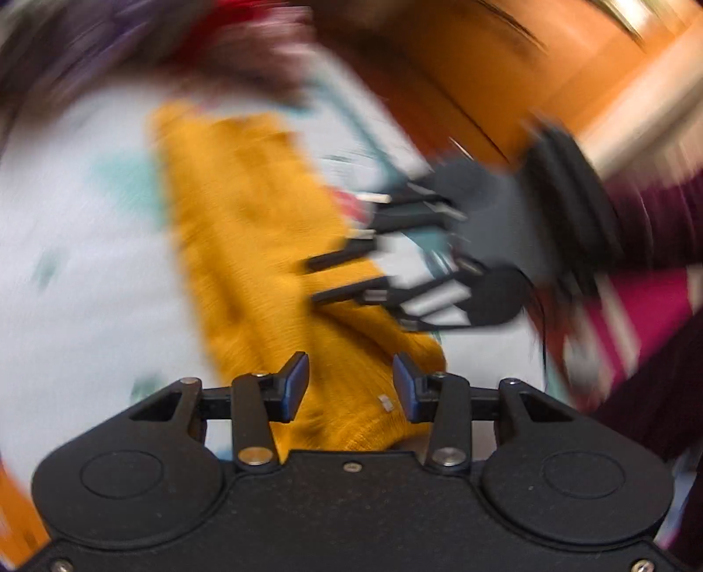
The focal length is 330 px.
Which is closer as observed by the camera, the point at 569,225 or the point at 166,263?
the point at 569,225

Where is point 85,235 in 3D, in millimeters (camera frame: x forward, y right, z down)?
(205, -230, -45)

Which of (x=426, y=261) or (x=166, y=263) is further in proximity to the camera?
(x=426, y=261)

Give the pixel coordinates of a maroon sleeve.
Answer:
[659,219]

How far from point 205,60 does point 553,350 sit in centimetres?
89.3

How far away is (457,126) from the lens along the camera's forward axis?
1.258 metres

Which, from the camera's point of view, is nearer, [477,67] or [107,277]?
[107,277]

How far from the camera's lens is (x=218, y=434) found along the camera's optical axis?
7.71 inches

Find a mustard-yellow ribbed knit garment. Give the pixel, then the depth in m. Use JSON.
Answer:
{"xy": [246, 229], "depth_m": 0.267}

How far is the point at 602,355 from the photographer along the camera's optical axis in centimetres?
90.6

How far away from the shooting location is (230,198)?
0.277 metres

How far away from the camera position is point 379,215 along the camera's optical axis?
215 millimetres

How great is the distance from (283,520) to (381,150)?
688 mm

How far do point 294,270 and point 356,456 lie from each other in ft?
0.709

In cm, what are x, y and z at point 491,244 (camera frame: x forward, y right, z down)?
(18.6, 8.5, -2.7)

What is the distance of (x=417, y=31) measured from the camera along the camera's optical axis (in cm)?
125.8

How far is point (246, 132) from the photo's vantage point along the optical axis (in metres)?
0.350

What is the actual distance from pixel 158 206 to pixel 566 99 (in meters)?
1.399

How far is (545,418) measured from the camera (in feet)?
0.245
